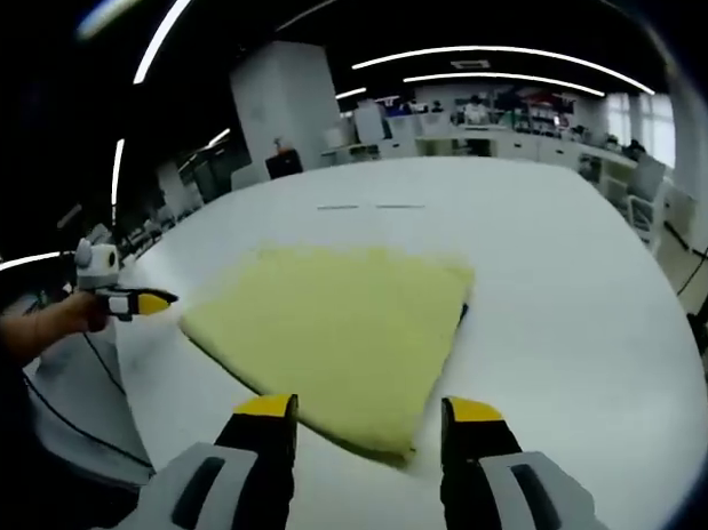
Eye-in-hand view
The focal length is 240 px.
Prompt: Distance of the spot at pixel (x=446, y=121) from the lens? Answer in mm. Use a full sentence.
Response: The depth of the spot at pixel (x=446, y=121) is 1898 mm.

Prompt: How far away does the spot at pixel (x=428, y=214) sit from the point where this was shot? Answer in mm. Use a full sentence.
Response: The depth of the spot at pixel (x=428, y=214) is 412 mm.

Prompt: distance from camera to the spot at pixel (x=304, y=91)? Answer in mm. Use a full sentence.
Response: The camera is separated from the spot at pixel (x=304, y=91) by 2512 mm.

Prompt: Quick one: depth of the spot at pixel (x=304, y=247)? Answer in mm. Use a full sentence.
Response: Relative to the camera, the spot at pixel (x=304, y=247) sits at a depth of 404 mm.

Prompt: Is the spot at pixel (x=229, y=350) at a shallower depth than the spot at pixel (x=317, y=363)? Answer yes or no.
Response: No

